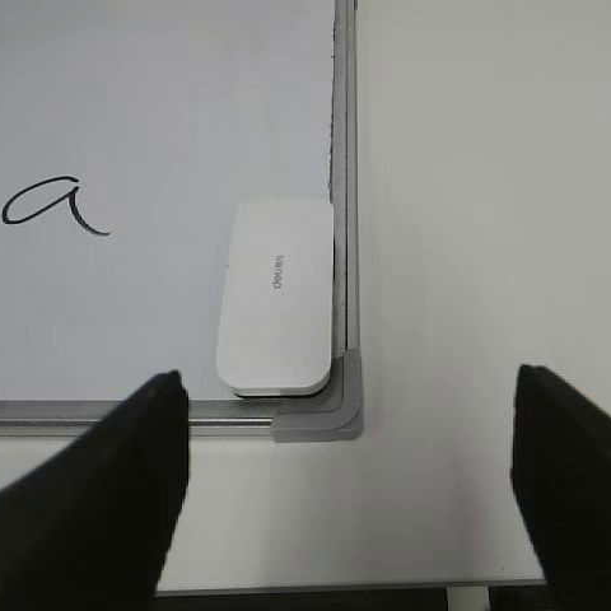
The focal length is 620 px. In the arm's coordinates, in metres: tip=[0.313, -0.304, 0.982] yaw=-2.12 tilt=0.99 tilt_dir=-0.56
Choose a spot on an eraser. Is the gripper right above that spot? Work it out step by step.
Eraser: pixel (278, 294)
Where the gripper would land: (335, 564)
Error right in the picture ≈ -0.032 m
Error up in the picture ≈ 0.136 m
Picture right, in the arm's axes = (cos(yaw), sin(yaw)) = (cos(-2.12), sin(-2.12)) = (-0.522, -0.853)
Picture up, in the arm's axes = (-sin(yaw), cos(yaw)) = (0.853, -0.522)
Move = error right × picture right + error up × picture up = -0.032 × (-0.522, -0.853) + 0.136 × (0.853, -0.522) = (0.133, -0.044) m
Goal = tip + move = (0.313, -0.304) + (0.133, -0.044) = (0.446, -0.348) m
Distance to move = √(0.133² + (-0.044)²) = 0.140 m
Lined up (within 0.02 m)? 0.140 ≥ 0.02, so no
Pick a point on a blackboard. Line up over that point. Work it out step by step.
Blackboard: pixel (135, 115)
Where the gripper would land: (335, 564)
Error right in the picture ≈ -0.147 m
Error up in the picture ≈ 0.311 m
Picture right, in the arm's axes = (cos(yaw), sin(yaw)) = (cos(-2.12), sin(-2.12)) = (-0.522, -0.853)
Picture up, in the arm's axes = (-sin(yaw), cos(yaw)) = (0.853, -0.522)
Move = error right × picture right + error up × picture up = -0.147 × (-0.522, -0.853) + 0.311 × (0.853, -0.522) = (0.342, -0.037) m
Goal = tip + move = (0.313, -0.304) + (0.342, -0.037) = (0.655, -0.341) m
Distance to move = √(0.342² + (-0.037)²) = 0.344 m
Lined up before the move (within 0.02 m)? 0.344 ≥ 0.02, so no
